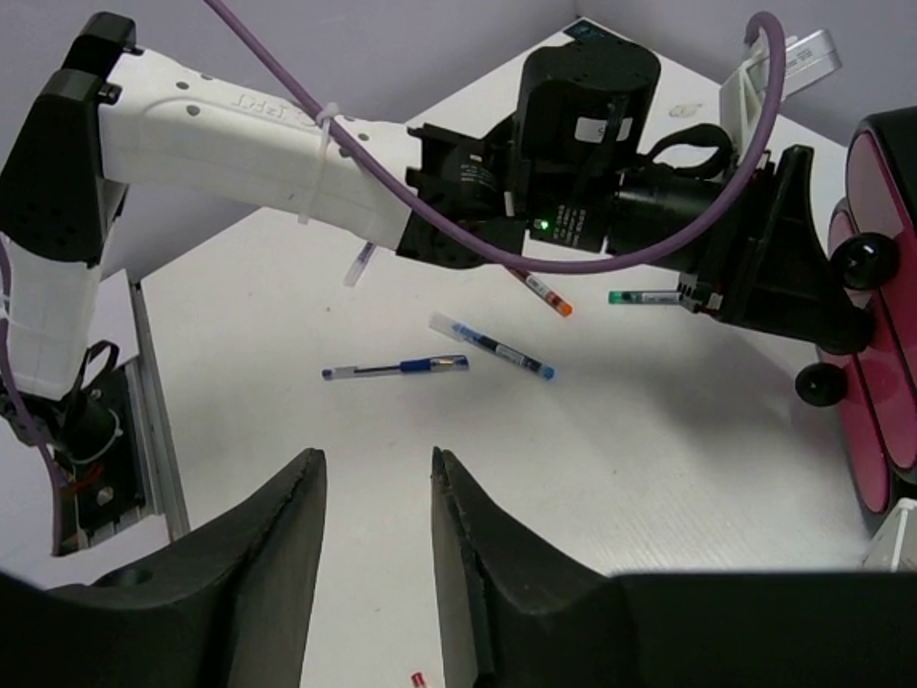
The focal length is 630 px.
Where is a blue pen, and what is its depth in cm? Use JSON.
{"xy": [448, 360], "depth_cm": 58.1}
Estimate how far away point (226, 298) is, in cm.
75.9
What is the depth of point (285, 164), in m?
0.371
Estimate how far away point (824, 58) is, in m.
0.326
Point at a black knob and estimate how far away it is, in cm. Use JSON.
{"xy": [864, 263], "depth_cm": 32.0}
